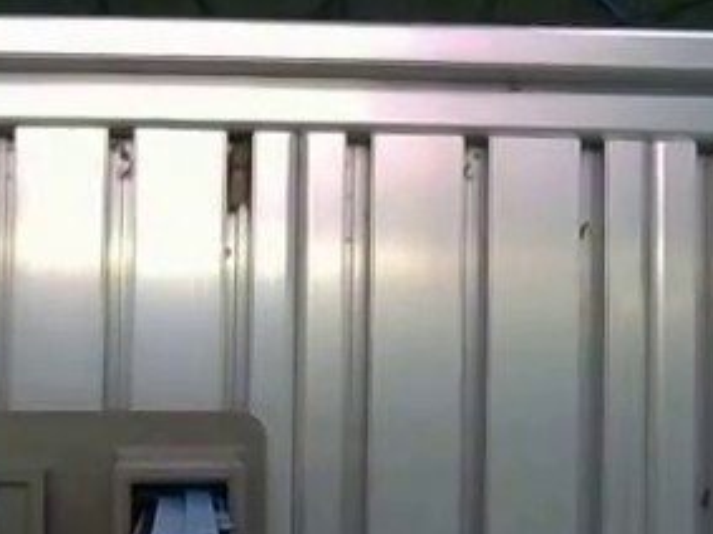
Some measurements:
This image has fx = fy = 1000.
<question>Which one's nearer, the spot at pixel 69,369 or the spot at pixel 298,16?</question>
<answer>spot at pixel 69,369</answer>
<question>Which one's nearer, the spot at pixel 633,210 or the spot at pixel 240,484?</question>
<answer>spot at pixel 240,484</answer>
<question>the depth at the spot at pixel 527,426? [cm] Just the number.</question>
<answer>34.7</answer>
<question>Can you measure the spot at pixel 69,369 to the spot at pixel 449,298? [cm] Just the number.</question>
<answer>13.0</answer>
